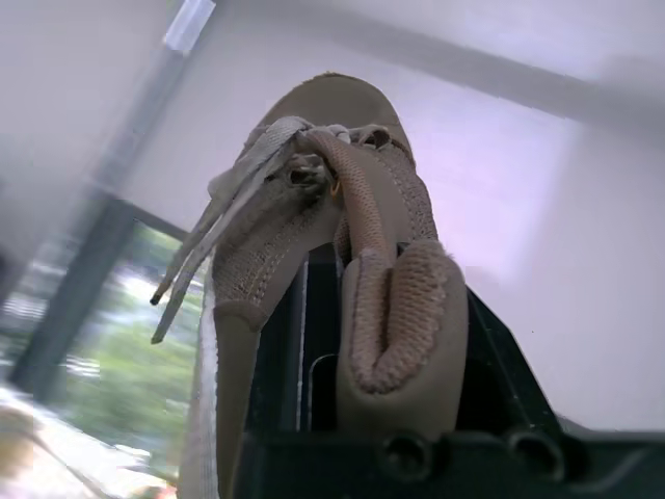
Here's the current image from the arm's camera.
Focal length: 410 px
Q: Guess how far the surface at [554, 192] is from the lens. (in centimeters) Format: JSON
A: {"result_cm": 89}
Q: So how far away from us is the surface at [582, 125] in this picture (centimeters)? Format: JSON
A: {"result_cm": 88}
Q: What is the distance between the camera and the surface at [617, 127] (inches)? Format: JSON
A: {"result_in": 34}
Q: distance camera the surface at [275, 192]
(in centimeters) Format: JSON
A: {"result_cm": 12}
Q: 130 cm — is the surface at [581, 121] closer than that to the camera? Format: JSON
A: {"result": true}
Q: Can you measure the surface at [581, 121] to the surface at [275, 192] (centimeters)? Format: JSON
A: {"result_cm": 99}
